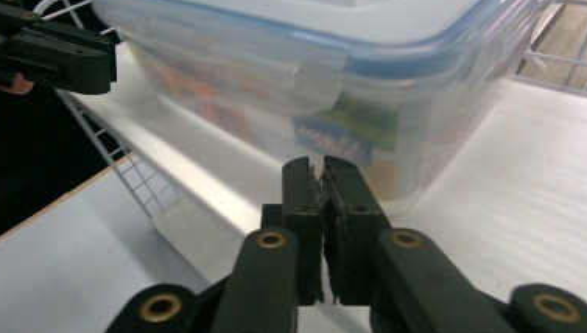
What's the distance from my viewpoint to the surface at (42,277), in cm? 37.7 centimetres
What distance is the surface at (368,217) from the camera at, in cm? 7.7 centimetres
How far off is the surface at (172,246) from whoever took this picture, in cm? 37.9 centimetres
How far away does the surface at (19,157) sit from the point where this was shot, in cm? 106.3 centimetres
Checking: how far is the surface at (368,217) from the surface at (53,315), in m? 0.400 metres
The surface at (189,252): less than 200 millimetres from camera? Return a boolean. false
